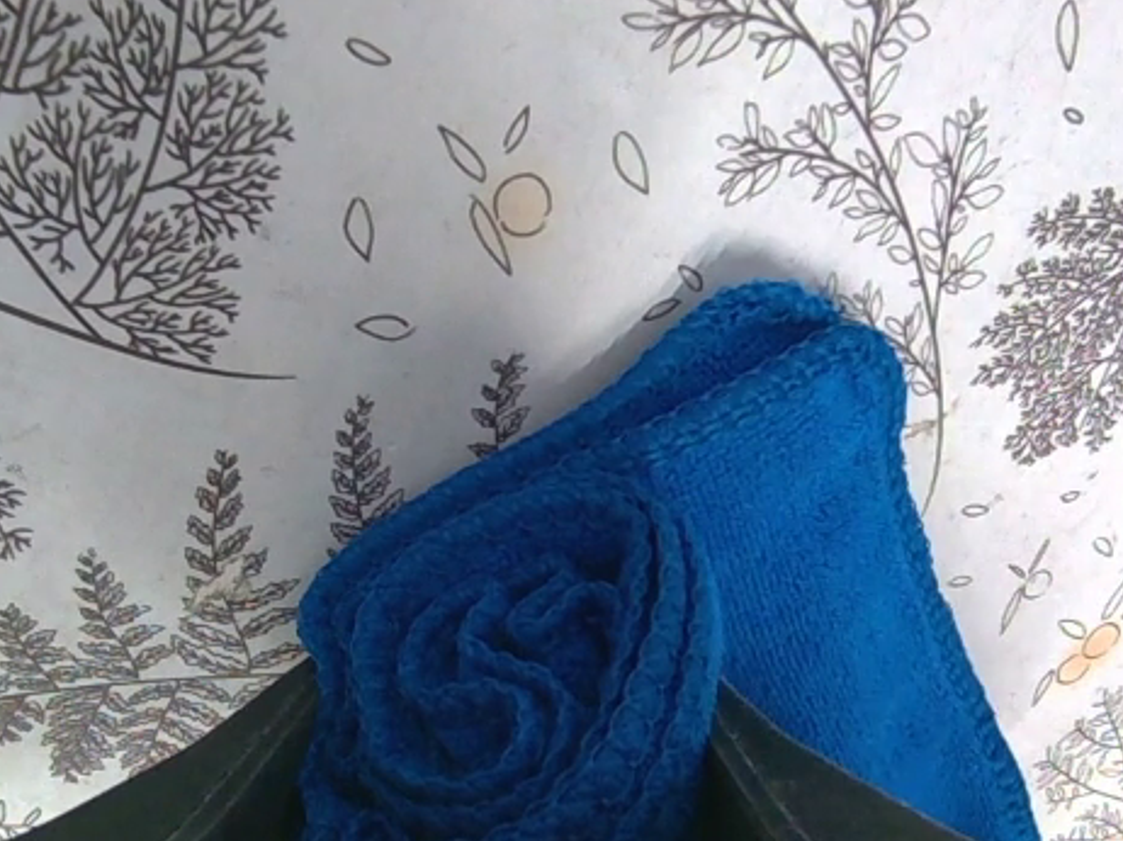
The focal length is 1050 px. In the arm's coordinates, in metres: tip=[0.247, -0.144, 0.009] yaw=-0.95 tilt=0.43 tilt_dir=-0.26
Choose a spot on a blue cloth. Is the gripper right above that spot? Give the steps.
Blue cloth: at (674, 548)
Where the gripper would land: (499, 677)
Offset right in the picture ≈ 0.016 m
Offset up in the picture ≈ 0.031 m
Picture right, in the arm's axes = (cos(yaw), sin(yaw)) = (cos(-0.95), sin(-0.95)) = (0.582, -0.813)
Picture up, in the arm's axes = (-sin(yaw), cos(yaw)) = (0.813, 0.582)
Move = offset right × picture right + offset up × picture up = 0.016 × (0.582, -0.813) + 0.031 × (0.813, 0.582) = (0.035, 0.005) m
Goal = tip + move = (0.247, -0.144) + (0.035, 0.005) = (0.282, -0.139) m
Distance to move = √(0.035² + 0.005²) = 0.035 m
Lined up (within 0.02 m)? 0.035 ≥ 0.02, so no
